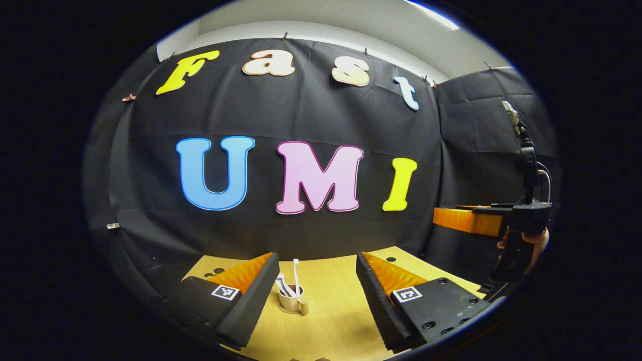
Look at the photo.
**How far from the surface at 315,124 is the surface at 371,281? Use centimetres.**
~62.7 cm

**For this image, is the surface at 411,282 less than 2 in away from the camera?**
no

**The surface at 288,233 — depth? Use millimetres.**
~642 mm

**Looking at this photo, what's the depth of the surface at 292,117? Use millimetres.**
~581 mm

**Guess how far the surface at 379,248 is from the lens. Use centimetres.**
~79.4 cm

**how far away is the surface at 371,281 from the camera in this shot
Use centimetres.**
~9.2 cm

